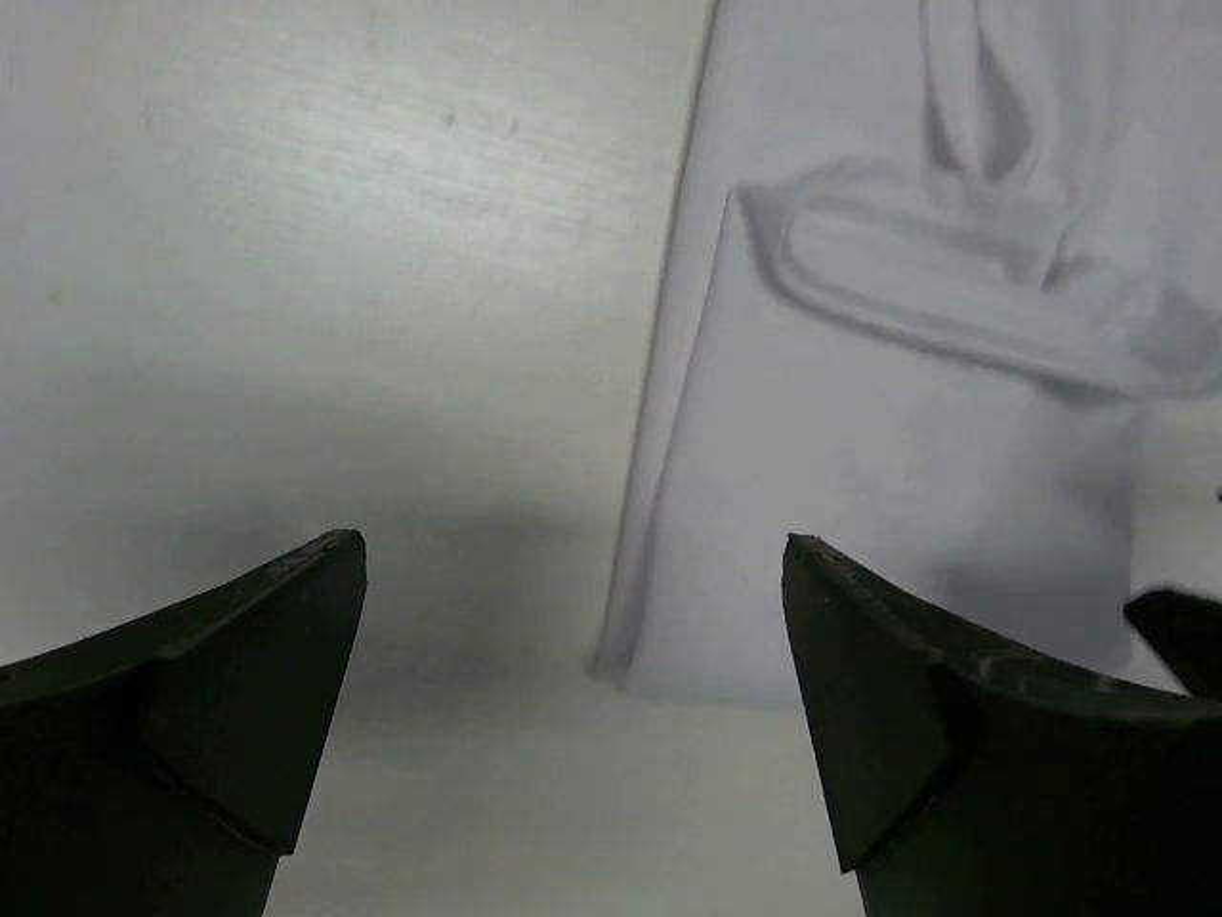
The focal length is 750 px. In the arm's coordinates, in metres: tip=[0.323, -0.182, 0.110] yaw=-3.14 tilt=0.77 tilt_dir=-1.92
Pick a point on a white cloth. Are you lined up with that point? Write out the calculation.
White cloth: pixel (913, 430)
Where the gripper would land if lowered vertically: (486, 470)
Error right in the picture ≈ 0.160 m
Error up in the picture ≈ 0.008 m
Picture right, in the arm's axes = (cos(yaw), sin(yaw)) = (cos(-3.14), sin(-3.14)) = (-1.000, -0.002)
Picture up, in the arm's axes = (-sin(yaw), cos(yaw)) = (0.002, -1.000)
Move = error right × picture right + error up × picture up = 0.160 × (-1.000, -0.002) + 0.008 × (0.002, -1.000) = (-0.160, -0.008) m
New position = tip + move = (0.323, -0.182) + (-0.160, -0.008) = (0.163, -0.190) m
Distance to move = √((-0.160)² + (-0.008)²) = 0.160 m
Lined up (within 0.02 m)? 0.160 ≥ 0.02, so no
